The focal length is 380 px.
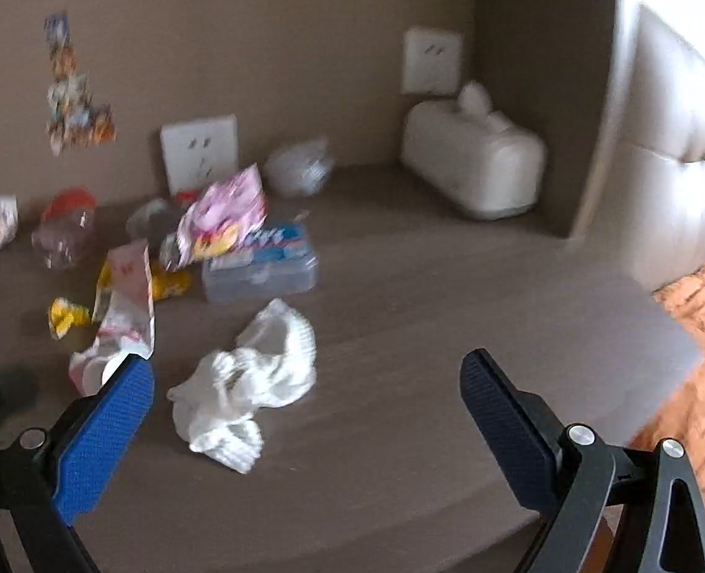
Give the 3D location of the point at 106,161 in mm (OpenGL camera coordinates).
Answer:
(-282, 141, -356)

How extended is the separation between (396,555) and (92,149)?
1.536 ft

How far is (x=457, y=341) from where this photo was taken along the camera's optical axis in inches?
10.42

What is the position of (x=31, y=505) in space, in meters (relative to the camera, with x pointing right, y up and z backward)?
(-0.053, -0.041, -0.040)

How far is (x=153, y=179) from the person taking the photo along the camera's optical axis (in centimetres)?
39.4

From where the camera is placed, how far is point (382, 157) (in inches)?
19.34

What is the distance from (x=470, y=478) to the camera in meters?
0.19

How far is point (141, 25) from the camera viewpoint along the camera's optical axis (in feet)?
0.92

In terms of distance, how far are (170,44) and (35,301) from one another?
293mm

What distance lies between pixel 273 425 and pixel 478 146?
0.31 m

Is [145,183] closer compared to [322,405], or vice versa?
[322,405]

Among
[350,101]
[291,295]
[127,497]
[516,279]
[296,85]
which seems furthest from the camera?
[350,101]

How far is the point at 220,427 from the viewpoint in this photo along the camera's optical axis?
17.7 centimetres

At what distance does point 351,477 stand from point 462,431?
7.1 cm

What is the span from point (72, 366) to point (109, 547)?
109 millimetres

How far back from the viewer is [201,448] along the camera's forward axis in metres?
0.18

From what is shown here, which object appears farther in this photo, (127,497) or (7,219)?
(7,219)

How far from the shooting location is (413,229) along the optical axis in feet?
1.23

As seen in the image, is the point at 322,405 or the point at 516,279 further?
the point at 516,279

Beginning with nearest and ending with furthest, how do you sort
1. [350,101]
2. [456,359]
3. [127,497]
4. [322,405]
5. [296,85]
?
[127,497] → [322,405] → [456,359] → [296,85] → [350,101]

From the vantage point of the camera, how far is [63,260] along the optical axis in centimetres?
28.6

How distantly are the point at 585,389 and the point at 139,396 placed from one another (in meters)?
0.27

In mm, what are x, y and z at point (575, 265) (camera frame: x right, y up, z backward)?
(230, 16, -344)
